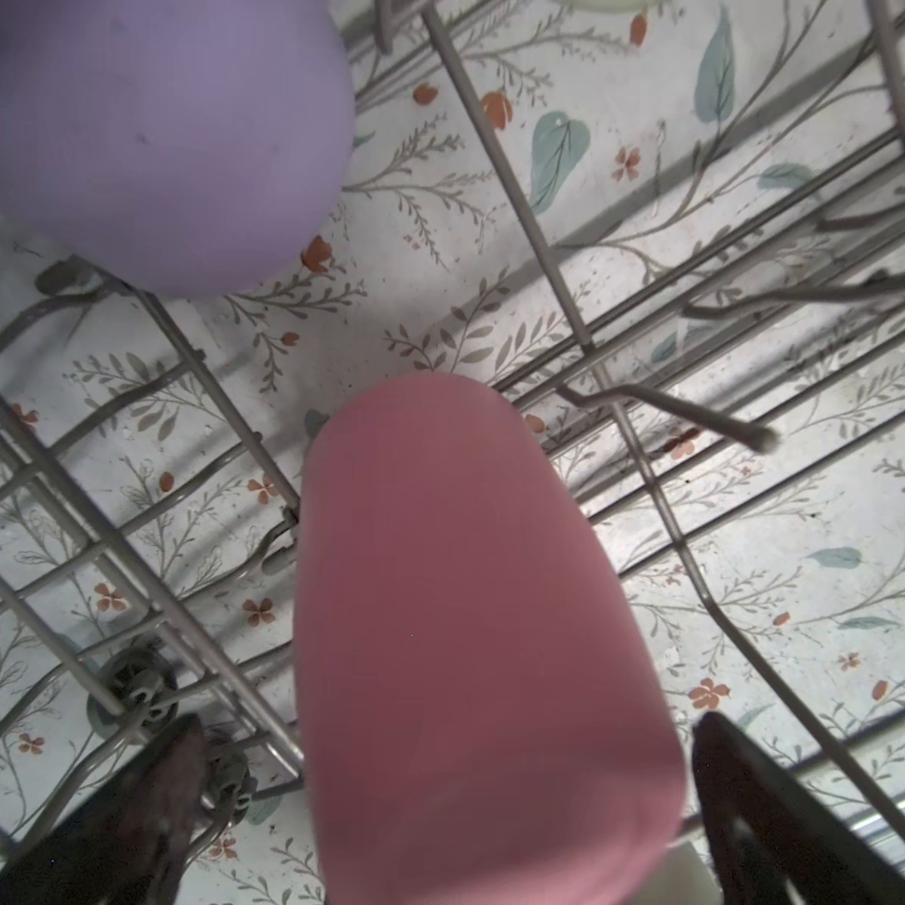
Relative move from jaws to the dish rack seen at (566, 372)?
Right 4.5 cm, up 2.6 cm, forward 12.2 cm.

